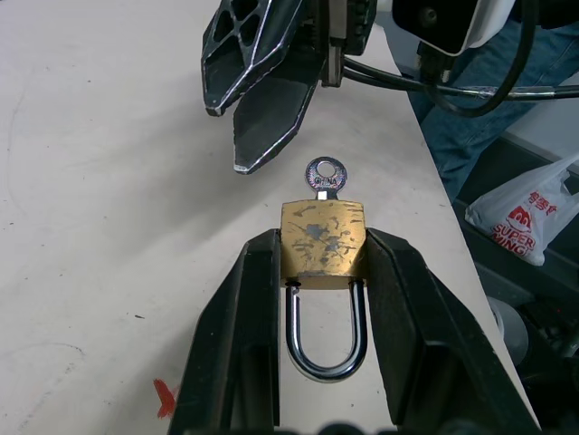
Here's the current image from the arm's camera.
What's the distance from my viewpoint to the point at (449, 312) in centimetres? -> Around 6.6 centimeters.
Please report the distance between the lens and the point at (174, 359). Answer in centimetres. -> 14.2 centimeters or so.
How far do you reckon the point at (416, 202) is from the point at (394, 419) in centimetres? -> It comes to 21.9 centimeters.
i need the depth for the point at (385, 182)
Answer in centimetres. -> The camera is 27.7 centimeters from the point at (385, 182).
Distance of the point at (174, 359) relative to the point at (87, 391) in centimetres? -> That's roughly 3.1 centimeters.
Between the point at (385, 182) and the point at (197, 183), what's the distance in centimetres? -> roughly 14.5 centimeters
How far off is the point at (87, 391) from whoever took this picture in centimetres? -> 12.7 centimeters from the camera.
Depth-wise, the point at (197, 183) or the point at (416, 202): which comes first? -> It looks like the point at (197, 183) is nearer.
